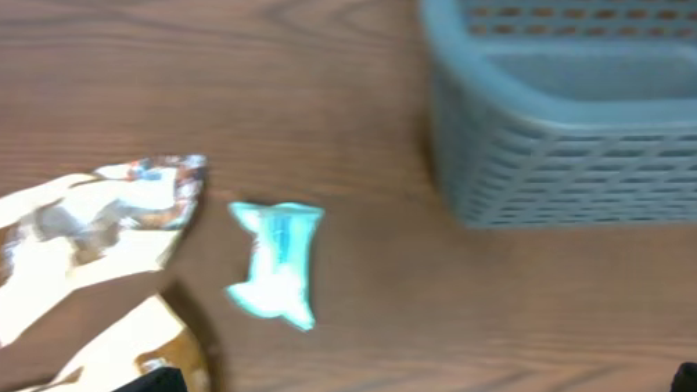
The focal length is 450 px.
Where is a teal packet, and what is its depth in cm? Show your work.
Position in the image: (269, 297)
Edges: (267, 317), (276, 205)
Apparent size = sqrt((276 - 267)**2 + (317 - 205)**2) = 112 px
Physical size ~ 10.7 cm
Distance from the camera = focal length * physical size / apparent size = 450 * 10.7 / 112 = 43.0 cm
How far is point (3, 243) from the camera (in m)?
0.419
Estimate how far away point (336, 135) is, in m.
0.504
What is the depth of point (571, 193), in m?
0.360
